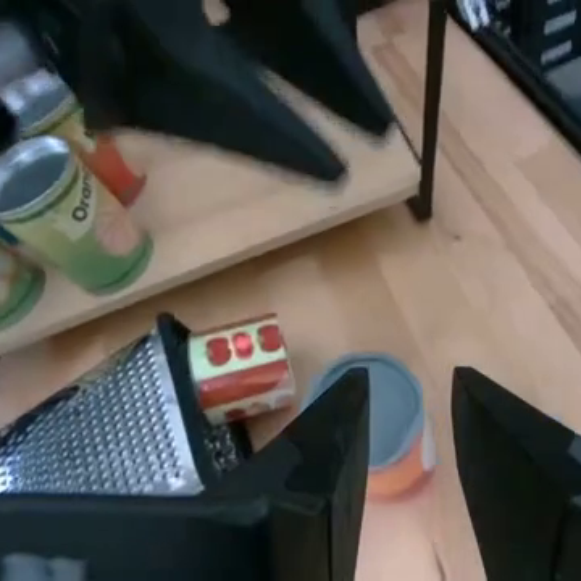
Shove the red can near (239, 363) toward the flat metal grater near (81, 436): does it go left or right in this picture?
Left
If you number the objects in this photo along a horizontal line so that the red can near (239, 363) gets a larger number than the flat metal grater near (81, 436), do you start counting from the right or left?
Left
